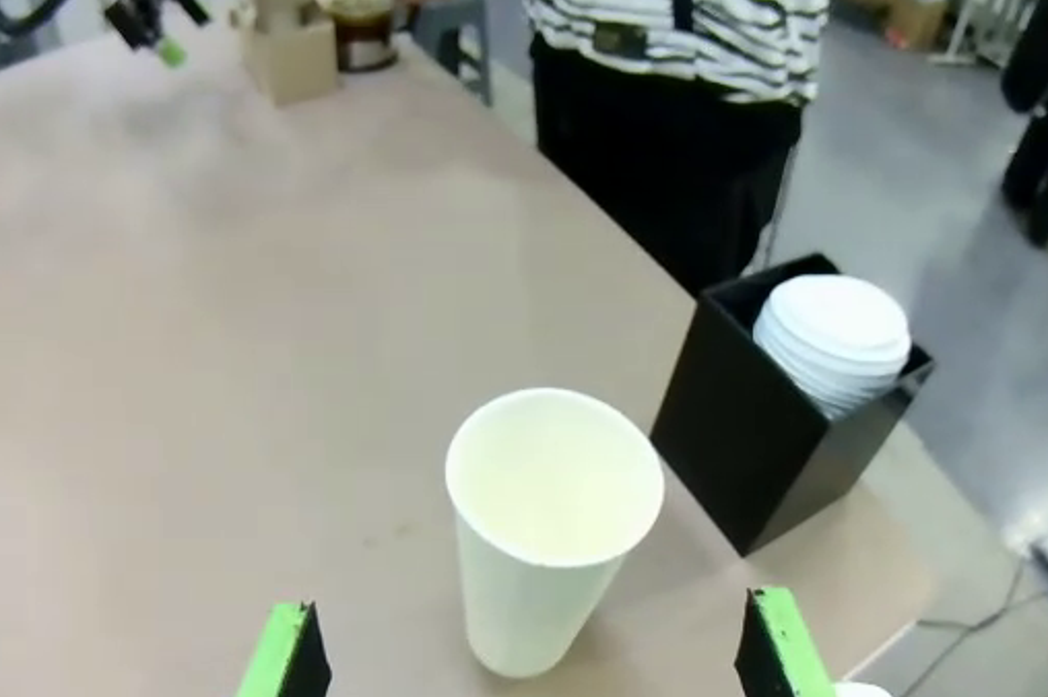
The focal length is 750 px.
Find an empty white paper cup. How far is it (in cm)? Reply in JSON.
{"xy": [549, 530], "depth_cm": 37.8}
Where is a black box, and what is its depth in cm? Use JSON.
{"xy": [739, 425], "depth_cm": 42.7}
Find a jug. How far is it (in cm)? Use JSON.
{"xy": [362, 13], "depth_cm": 80.5}
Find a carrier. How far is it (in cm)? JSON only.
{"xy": [296, 44], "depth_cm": 74.6}
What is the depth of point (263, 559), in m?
0.446
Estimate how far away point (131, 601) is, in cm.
42.0
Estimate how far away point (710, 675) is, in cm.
41.6
